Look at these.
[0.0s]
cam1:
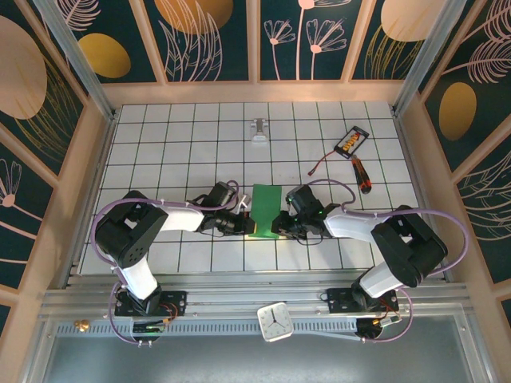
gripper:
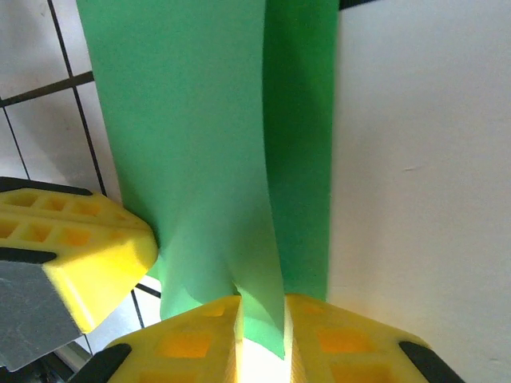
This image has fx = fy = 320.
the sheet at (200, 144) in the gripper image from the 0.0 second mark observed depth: 9.9 centimeters
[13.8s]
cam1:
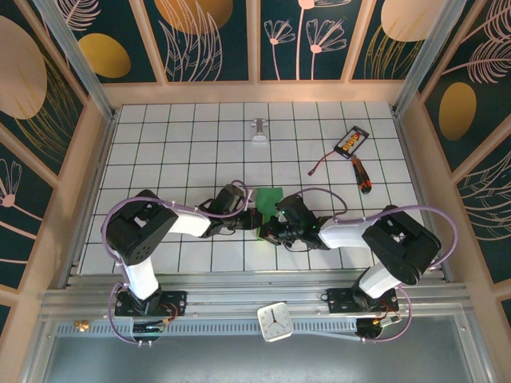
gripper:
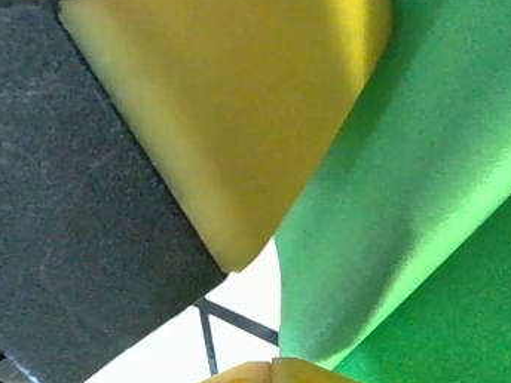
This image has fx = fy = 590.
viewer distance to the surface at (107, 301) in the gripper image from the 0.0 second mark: 11.6 centimeters
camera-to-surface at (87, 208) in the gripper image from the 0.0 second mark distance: 13.3 centimeters
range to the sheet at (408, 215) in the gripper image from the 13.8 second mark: 7.3 centimeters
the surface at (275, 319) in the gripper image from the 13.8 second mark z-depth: 12.1 centimeters
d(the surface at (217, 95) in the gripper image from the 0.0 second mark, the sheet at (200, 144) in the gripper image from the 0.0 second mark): 1.7 centimeters
